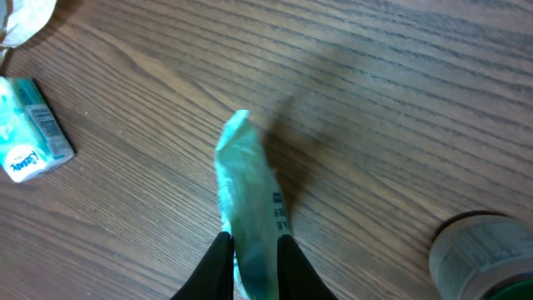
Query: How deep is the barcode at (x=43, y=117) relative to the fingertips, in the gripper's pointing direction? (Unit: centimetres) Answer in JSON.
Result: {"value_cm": 13.9}
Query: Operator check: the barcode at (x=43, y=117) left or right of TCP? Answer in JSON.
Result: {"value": "left"}
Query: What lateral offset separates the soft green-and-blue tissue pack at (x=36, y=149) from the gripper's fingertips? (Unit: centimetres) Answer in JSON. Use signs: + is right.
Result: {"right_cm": -18.3}
